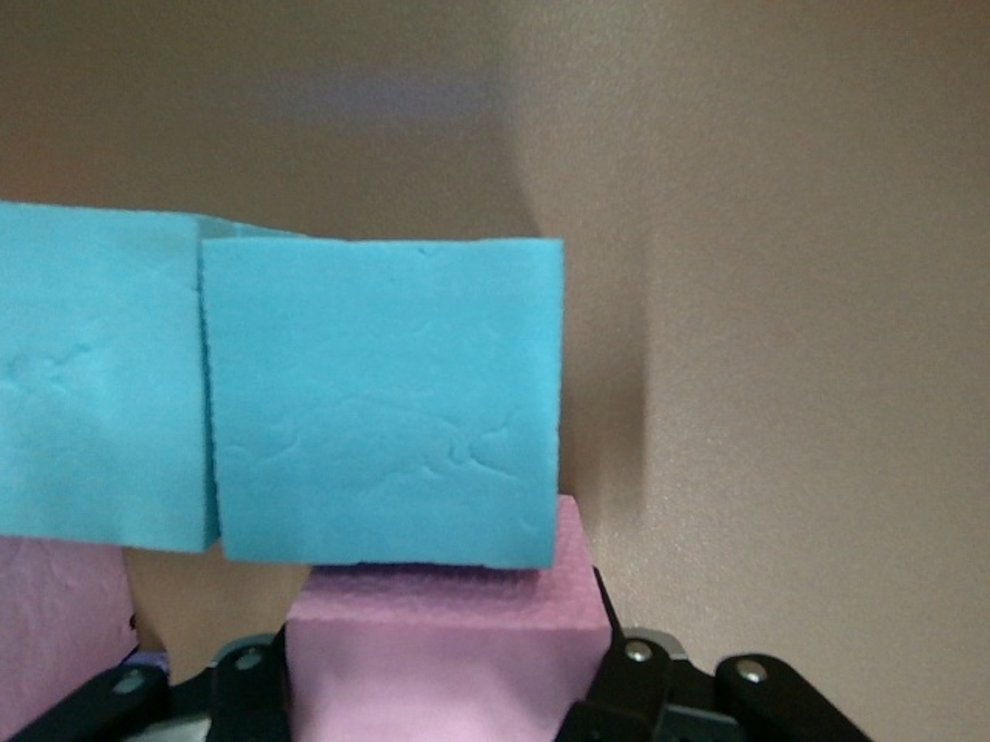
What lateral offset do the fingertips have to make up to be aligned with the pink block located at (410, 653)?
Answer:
0.6 centimetres left
